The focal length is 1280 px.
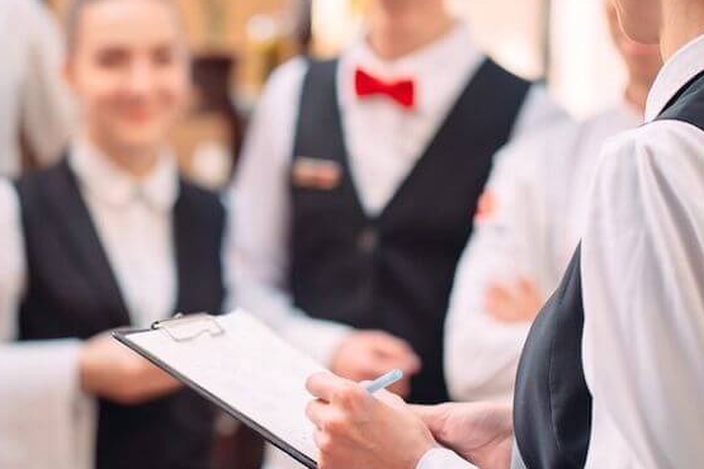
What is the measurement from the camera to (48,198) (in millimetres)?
2187

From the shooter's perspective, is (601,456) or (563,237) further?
(563,237)

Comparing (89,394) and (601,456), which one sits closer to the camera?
(601,456)

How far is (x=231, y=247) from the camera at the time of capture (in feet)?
7.71

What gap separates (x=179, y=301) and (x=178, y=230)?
152mm

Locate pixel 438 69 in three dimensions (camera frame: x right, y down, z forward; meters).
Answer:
(0.15, -0.29, 2.25)

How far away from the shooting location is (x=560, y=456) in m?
1.03

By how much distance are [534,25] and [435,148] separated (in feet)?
6.81

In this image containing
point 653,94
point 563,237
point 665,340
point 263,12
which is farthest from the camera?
point 263,12

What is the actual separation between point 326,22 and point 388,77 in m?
2.03

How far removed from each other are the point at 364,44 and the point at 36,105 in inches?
25.6

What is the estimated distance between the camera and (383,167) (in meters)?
2.21

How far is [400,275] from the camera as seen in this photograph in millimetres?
2149

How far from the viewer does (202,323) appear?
123 centimetres

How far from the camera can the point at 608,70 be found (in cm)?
406

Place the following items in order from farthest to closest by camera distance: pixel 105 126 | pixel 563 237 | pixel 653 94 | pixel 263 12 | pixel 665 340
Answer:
pixel 263 12
pixel 105 126
pixel 563 237
pixel 653 94
pixel 665 340

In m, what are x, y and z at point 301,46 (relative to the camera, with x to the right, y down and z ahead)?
(-0.17, -0.62, 4.23)

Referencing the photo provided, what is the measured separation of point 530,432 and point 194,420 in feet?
4.06

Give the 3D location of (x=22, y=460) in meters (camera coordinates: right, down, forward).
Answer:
(-0.55, 0.38, 2.12)

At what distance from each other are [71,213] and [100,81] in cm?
24

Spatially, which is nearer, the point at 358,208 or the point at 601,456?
the point at 601,456

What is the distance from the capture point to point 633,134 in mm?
956

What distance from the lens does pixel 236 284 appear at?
2308 mm
